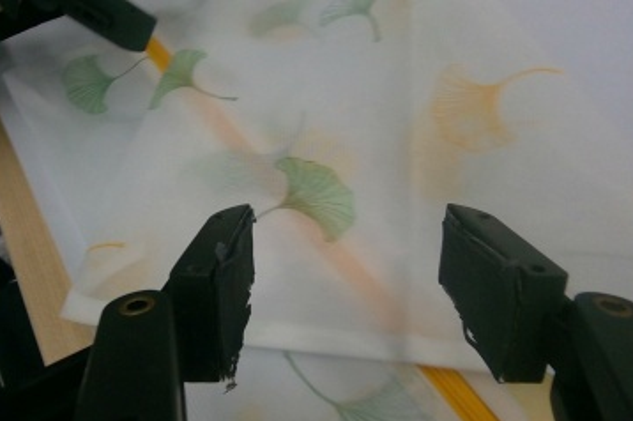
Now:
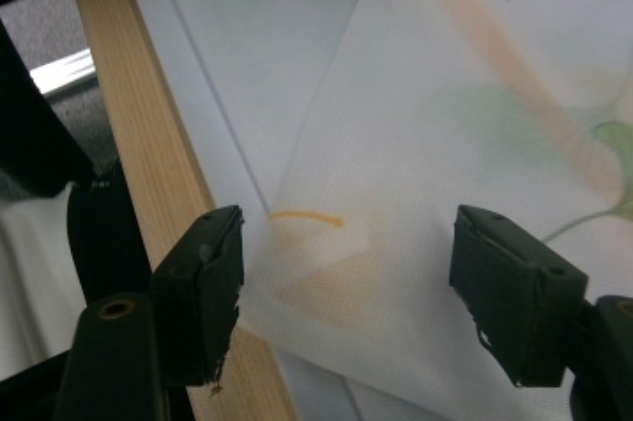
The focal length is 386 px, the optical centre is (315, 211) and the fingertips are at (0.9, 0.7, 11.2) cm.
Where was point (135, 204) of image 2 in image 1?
[18, 275]
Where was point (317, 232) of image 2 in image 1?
[110, 255]
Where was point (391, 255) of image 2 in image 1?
[157, 257]
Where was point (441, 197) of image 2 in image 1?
[191, 218]
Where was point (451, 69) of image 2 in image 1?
[199, 146]
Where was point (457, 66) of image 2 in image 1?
[202, 143]
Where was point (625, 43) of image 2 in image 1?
[297, 113]
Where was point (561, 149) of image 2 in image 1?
[257, 178]
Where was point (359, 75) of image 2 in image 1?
[143, 159]
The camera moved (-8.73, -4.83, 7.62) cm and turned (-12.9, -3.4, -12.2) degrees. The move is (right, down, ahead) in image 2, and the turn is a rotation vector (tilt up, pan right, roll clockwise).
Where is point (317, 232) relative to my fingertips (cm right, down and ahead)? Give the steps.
Same point in image 1: (110, 255)
Lens distortion: small
Corrected for the turn = (110, 255) rotated by (12.9, 3.4, 12.2) degrees = (141, 127)
Disparity in x = 141 - 317 = -176 px
Pixels from centre = 141 - 315 = -174 px
Depth = (focal length × move right - pixels from centre × move ahead) / disparity = (386 × (-8.73) - (-174) × 7.62) / (-176) = (-3369.78 - (-1325.88)) / (-176) = -2043.9 / (-176) = 11.6 cm
Right of the camera = (x - centre x) × depth / focal length = (317 - 315) × 11.6 / 386 = 0.1 cm
Down from the camera = (y - centre y) × depth / focal length = (232 - 211) × 11.6 / 386 = 0.6 cm
Offset = (right, down, depth) - fingertips = (0.1, 0.6, 11.6) - (0.9, 0.7, 11.2) = (-0.8, -0.1, 0.4) cm
Would the fingertips close on that exact spot? yes
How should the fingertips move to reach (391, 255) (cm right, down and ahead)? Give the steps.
Same point in image 1: (157, 257)
Lens distortion: small
Corrected for the turn = (157, 257) rotated by (12.9, 3.4, 12.2) degrees = (185, 139)
Disparity in x = 185 - 391 = -206 px
Pixels from centre = 185 - 315 = -130 px
Depth = (focal length × move right - pixels from centre × move ahead) / disparity = (386 × (-8.73) - (-130) × 7.62) / (-206) = (-3369.78 - (-990.6)) / (-206) = -2379.18 / (-206) = 11.5 cm
Right of the camera = (x - centre x) × depth / focal length = (391 - 315) × 11.5 / 386 = 2.3 cm
Down from the camera = (y - centre y) × depth / focal length = (255 - 211) × 11.5 / 386 = 1.3 cm
Offset = (right, down, depth) - fingertips = (2.3, 1.3, 11.5) - (0.9, 0.7, 11.2) = (1.4, 0.6, 0.3) cm
Would the fingertips close on that exact spot? yes
